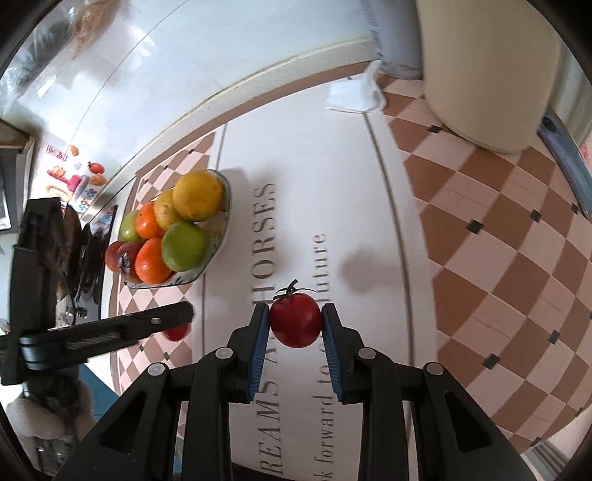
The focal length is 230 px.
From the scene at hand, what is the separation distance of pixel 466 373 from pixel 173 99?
568mm

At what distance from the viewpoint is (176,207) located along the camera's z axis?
237 mm

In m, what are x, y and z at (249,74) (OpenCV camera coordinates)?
(-0.076, -0.301, 0.295)

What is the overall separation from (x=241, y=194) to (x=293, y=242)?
104 millimetres

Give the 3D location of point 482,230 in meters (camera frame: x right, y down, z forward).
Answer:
(0.167, -0.019, 0.150)

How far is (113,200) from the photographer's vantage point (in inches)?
21.07

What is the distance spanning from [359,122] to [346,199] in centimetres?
10.8

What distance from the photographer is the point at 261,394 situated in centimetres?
19.6

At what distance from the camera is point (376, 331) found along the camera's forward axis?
0.172 m

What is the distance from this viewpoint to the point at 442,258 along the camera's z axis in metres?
0.163

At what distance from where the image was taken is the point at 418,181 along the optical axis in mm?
188

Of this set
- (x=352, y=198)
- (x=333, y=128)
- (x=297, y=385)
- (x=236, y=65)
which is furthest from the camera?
(x=236, y=65)

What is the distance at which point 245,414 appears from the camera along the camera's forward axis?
19.6 centimetres

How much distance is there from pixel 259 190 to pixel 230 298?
0.430ft

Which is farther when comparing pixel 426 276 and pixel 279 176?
pixel 279 176

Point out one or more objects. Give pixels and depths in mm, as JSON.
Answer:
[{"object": "white tiled wall", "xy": [178, 74], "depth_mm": 264}, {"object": "tomato", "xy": [295, 325], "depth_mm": 107}]

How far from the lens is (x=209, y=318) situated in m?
0.247

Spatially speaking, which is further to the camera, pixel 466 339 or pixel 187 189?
pixel 187 189
